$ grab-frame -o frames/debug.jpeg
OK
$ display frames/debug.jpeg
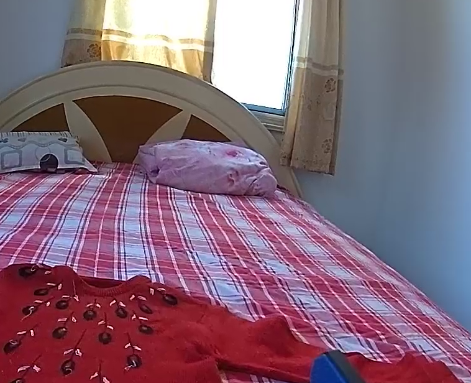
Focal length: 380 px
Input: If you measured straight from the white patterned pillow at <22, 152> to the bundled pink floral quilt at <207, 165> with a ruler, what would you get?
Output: 2.6 ft
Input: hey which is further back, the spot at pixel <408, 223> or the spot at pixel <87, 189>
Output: the spot at pixel <408, 223>
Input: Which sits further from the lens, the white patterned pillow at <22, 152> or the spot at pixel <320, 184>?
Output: the spot at pixel <320, 184>
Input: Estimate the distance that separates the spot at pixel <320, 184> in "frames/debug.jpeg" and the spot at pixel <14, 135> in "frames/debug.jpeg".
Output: 5.5 ft
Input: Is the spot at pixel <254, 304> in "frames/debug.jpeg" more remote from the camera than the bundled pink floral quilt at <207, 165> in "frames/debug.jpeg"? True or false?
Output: false
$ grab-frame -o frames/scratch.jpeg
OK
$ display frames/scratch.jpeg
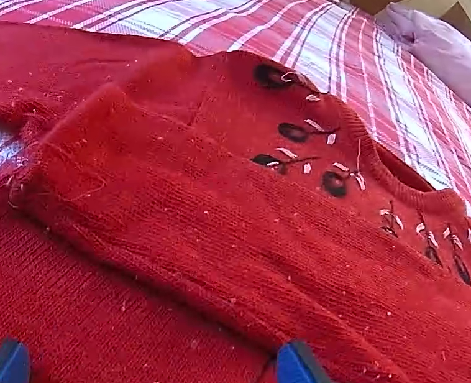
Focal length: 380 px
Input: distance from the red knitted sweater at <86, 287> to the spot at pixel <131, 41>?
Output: 0.7 ft
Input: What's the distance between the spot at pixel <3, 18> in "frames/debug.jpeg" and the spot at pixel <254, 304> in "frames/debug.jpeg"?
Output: 6.7 ft
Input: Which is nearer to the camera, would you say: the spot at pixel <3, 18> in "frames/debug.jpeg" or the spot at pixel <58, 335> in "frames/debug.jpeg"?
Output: the spot at pixel <58, 335> in "frames/debug.jpeg"
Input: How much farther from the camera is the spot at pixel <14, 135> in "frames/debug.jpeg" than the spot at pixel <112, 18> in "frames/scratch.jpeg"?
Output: 3.8 ft
